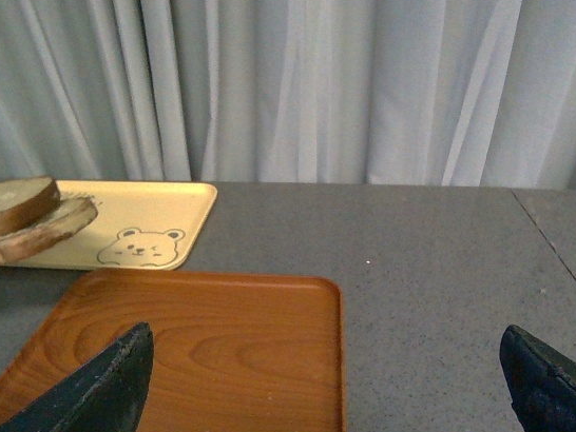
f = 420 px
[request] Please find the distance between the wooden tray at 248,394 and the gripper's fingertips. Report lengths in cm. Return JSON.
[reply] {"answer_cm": 29.0}
